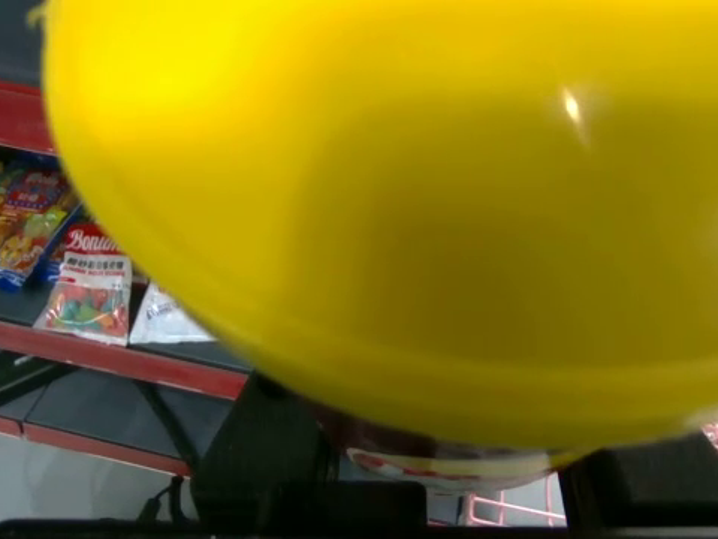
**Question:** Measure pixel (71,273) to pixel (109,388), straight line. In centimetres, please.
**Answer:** 44.7 cm

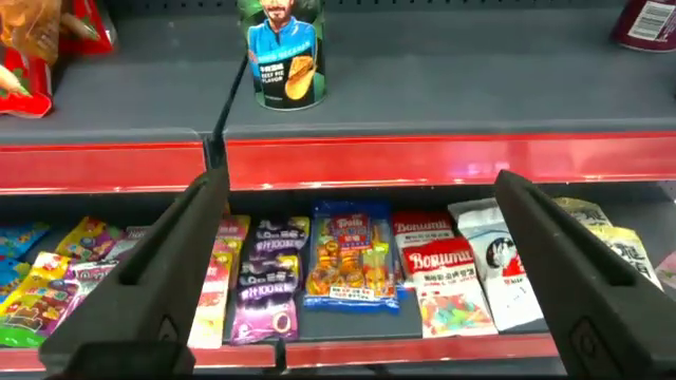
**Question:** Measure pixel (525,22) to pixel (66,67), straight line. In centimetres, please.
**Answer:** 55.6 cm

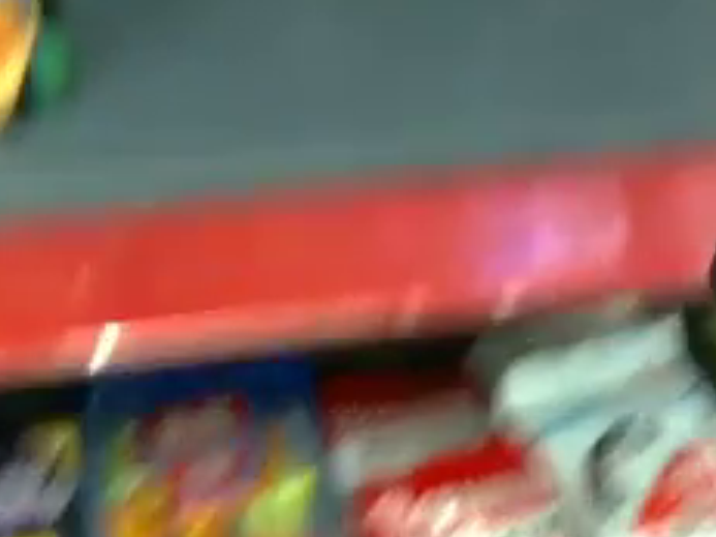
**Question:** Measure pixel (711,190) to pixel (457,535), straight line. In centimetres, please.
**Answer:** 37.5 cm

